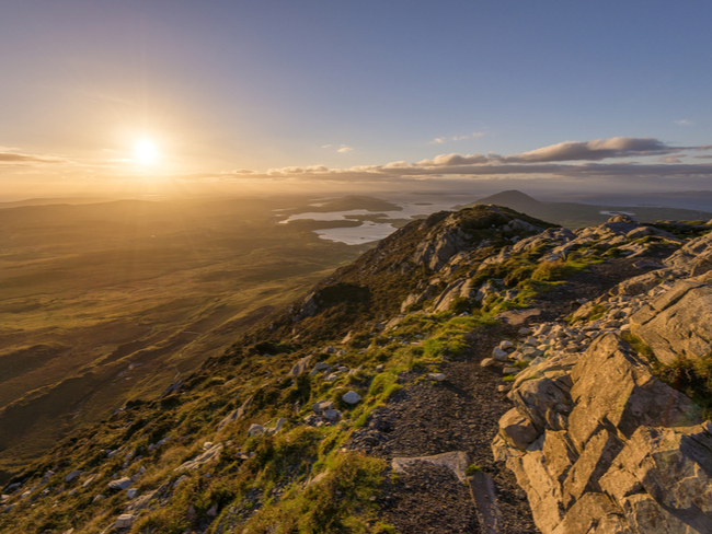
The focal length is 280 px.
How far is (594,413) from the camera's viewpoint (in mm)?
7164

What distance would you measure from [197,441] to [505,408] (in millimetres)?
16865

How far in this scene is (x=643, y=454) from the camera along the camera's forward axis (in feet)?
18.6

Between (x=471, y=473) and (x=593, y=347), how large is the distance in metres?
5.33

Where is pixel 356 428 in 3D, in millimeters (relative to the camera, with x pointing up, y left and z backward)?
(-5988, -20, -10508)

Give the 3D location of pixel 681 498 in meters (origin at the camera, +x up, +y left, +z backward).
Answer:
(-4.15, -5.84, -5.08)

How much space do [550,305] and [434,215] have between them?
204 feet

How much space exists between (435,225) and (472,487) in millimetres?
65015

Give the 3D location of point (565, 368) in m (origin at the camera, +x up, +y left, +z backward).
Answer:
(-3.40, -7.03, -9.51)

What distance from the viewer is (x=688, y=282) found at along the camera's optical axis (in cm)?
890

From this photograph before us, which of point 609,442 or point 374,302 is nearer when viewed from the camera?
point 609,442

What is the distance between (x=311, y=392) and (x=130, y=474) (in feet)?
37.2

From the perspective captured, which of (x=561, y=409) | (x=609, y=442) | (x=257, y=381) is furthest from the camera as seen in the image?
(x=257, y=381)

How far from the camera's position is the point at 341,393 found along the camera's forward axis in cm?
1323

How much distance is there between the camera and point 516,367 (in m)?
12.4

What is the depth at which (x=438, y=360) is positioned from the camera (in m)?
14.3

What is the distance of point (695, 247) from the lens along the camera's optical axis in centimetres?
1964

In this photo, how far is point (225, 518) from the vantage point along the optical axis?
9125 mm

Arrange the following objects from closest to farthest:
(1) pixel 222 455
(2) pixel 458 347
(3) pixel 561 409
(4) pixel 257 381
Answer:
1. (3) pixel 561 409
2. (1) pixel 222 455
3. (2) pixel 458 347
4. (4) pixel 257 381

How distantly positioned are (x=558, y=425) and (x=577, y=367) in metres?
1.97

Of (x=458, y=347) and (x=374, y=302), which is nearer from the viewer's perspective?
(x=458, y=347)

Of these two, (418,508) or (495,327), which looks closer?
(418,508)

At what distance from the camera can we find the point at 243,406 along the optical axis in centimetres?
1755
